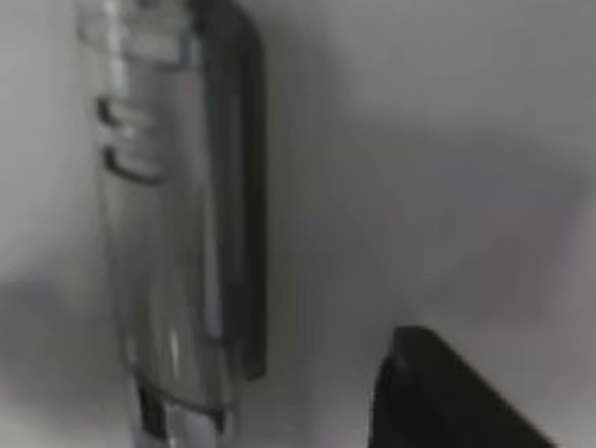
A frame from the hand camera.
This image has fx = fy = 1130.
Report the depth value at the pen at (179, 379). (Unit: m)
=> Close to 0.112 metres.
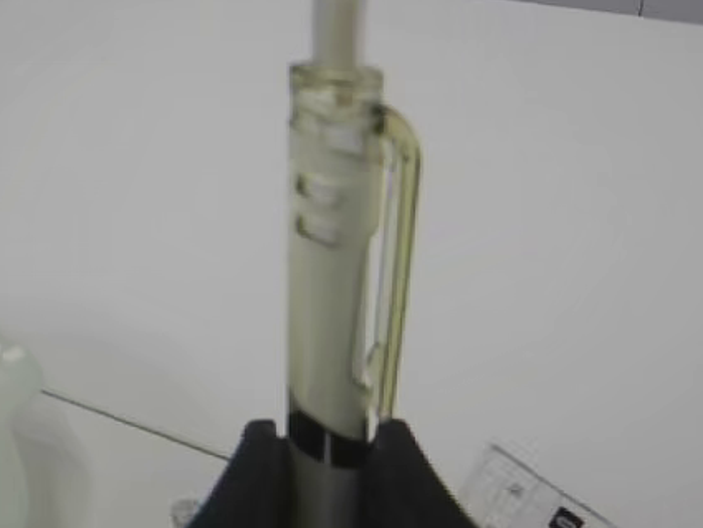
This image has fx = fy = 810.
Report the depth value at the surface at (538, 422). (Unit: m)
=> Close to 0.344 metres.
